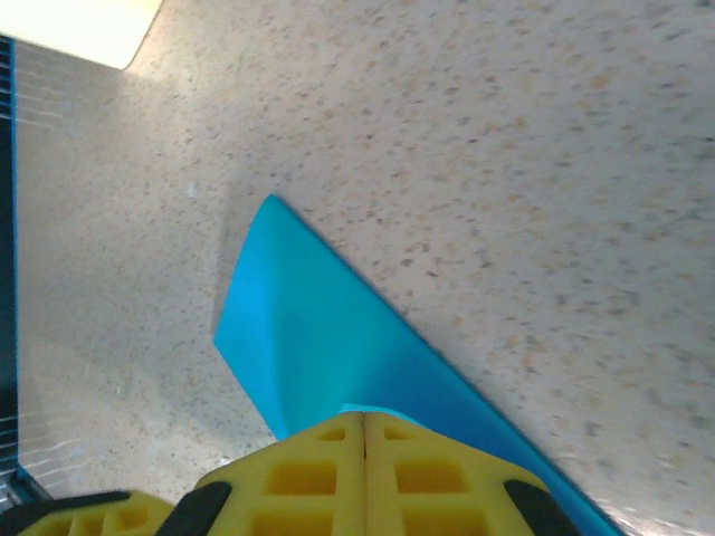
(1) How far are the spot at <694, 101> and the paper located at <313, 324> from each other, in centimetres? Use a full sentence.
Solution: Measured point to point, the spot at <694, 101> and the paper located at <313, 324> are 15.4 cm apart.
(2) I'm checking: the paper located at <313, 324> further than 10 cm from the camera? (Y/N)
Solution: Y
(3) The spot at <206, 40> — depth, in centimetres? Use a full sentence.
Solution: From the viewpoint of this photo, the spot at <206, 40> is 26.4 cm away.
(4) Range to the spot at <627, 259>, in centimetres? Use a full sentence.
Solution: The camera's distance to the spot at <627, 259> comes out to 12.0 cm.
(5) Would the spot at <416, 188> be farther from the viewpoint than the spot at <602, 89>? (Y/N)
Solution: Y
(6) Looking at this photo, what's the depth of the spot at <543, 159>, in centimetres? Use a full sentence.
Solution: The z-distance from the camera to the spot at <543, 159> is 13.4 cm.
